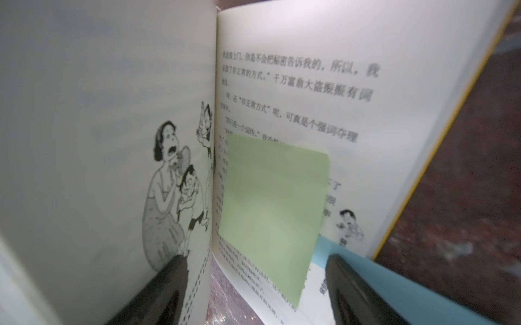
Are my finger tips less than 1.6 centimetres off from the pale green square sticky note located at (275, 208)? Answer yes or no.
Answer:
no
Looking at this frame, how far are the fingertips from the light blue flat sheet located at (395, 281)? Report lengths in centimetres. A rough figure will do. Say it as you would aloud.
Answer:
six centimetres
